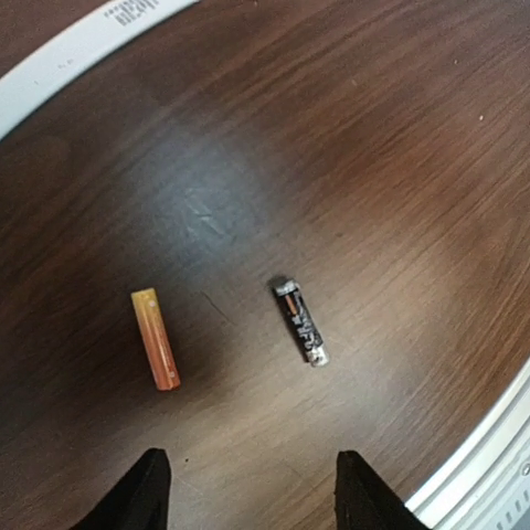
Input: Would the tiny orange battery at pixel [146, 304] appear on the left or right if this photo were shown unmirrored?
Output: left
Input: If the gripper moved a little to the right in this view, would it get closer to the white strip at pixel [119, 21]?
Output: no
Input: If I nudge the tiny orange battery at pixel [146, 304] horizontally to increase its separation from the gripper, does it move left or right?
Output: left
